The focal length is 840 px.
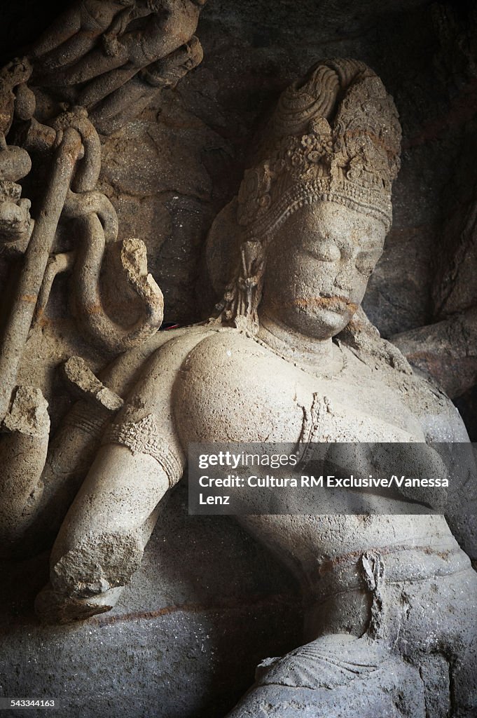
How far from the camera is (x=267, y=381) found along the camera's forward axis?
116 inches

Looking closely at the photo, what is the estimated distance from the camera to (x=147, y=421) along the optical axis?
2.94 metres

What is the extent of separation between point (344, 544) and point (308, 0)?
2.30m

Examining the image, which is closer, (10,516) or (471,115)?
(10,516)

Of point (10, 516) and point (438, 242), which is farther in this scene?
point (438, 242)

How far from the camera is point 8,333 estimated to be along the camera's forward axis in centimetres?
292

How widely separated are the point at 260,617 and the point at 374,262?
4.82 ft

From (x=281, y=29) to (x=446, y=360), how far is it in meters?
1.65

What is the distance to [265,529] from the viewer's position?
3047mm

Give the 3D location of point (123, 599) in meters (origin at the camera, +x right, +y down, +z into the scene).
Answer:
(-0.43, 0.89, 3.11)

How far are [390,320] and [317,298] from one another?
90 cm

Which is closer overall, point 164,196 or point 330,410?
point 330,410

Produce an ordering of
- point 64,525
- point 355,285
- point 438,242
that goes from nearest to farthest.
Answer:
point 64,525
point 355,285
point 438,242

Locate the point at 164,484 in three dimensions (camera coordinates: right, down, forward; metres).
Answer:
(-0.26, 0.44, 2.92)

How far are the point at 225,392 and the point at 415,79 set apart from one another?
1.86 meters

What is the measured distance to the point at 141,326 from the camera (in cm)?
311

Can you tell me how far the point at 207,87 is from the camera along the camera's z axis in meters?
3.71

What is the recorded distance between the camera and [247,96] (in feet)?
12.3

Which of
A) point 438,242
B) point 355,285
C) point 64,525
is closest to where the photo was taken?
point 64,525

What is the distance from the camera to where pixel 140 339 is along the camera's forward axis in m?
3.14

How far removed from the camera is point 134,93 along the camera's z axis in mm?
3303

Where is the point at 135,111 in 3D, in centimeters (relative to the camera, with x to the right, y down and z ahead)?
(-42, -101, 341)

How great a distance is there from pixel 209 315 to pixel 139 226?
502 mm
